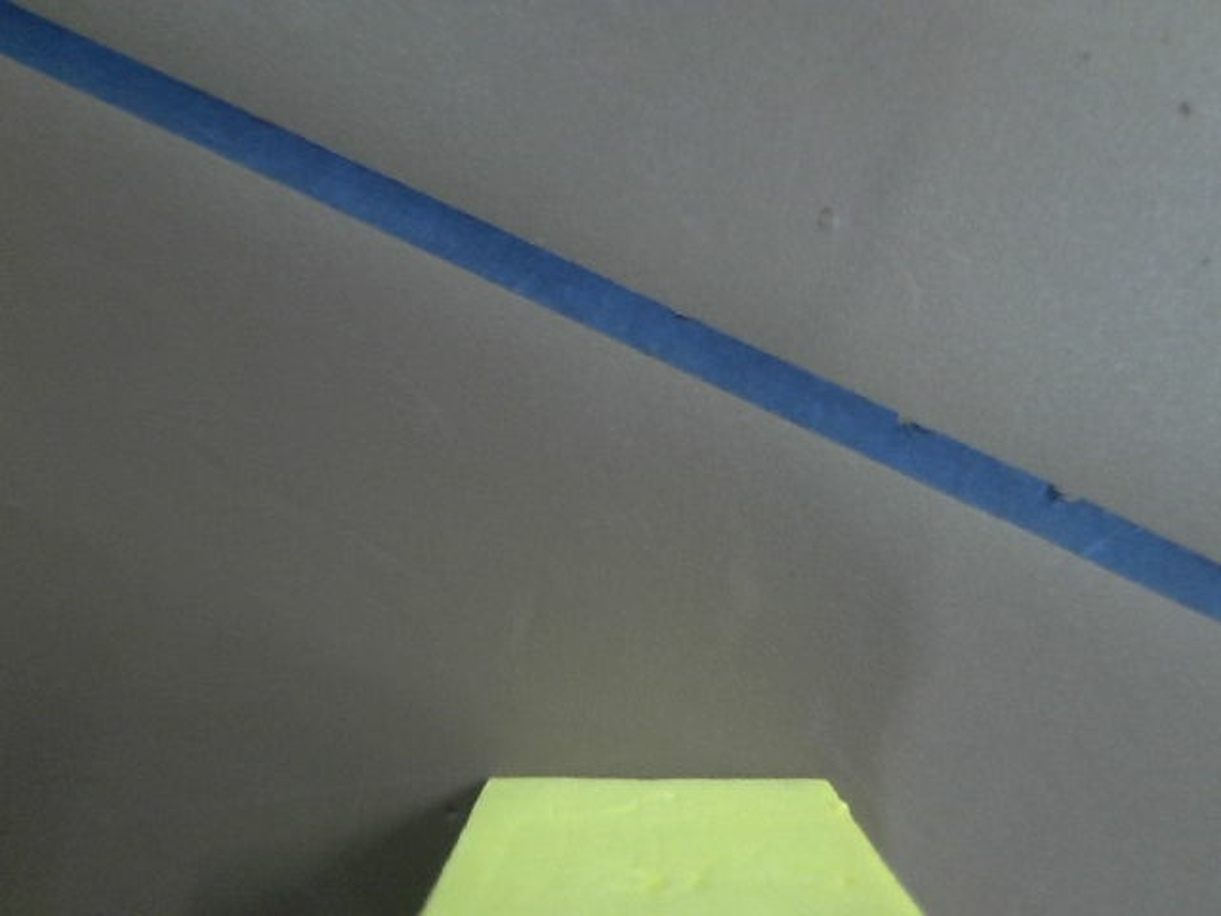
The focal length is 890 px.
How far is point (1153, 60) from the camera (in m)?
0.167
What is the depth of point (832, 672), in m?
0.163
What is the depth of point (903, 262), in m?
0.166
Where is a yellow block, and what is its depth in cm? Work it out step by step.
Location: (548, 848)
Edge pixels: (455, 847), (872, 847)
Size in the image = 872 - 455 = 417 px
Physical size ~ 6.1 cm
Depth = focal length * physical size / size in the image = 890 * 6.1 / 417 = 13.0 cm
